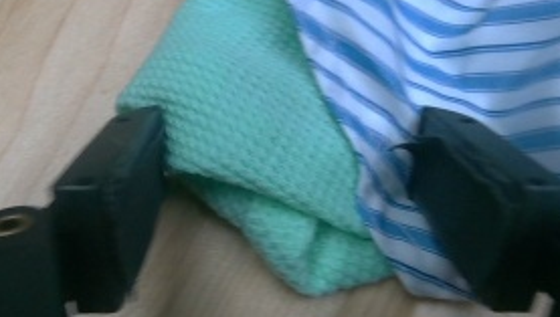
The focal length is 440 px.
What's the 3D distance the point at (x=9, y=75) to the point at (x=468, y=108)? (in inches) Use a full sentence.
As the crow flies, the point at (x=9, y=75) to the point at (x=468, y=108) is 4.6 inches.
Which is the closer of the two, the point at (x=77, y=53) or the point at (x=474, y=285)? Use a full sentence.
When the point at (x=77, y=53) and the point at (x=474, y=285) are compared by distance to the camera, the closer is the point at (x=474, y=285).
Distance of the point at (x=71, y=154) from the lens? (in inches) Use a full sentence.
Looking through the camera, the point at (x=71, y=154) is about 4.2 inches away.
